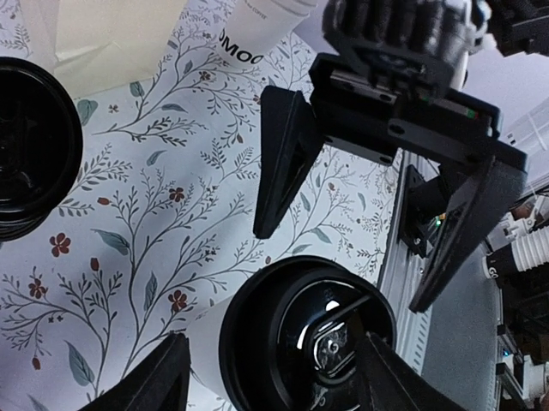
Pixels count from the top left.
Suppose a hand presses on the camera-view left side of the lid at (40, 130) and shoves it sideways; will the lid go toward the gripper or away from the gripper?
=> toward the gripper
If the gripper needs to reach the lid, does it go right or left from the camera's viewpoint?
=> left
